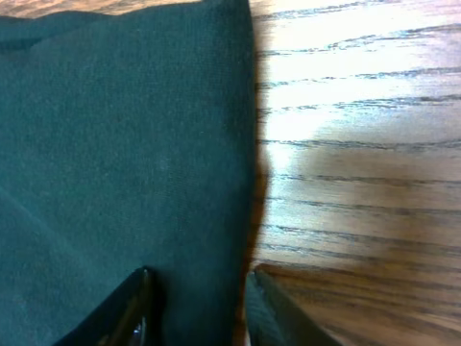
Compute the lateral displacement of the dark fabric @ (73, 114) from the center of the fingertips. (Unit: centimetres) 4.5 centimetres left, more or less.
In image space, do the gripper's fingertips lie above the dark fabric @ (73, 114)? No.
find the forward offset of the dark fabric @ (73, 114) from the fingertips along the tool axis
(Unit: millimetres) Still 39 millimetres.
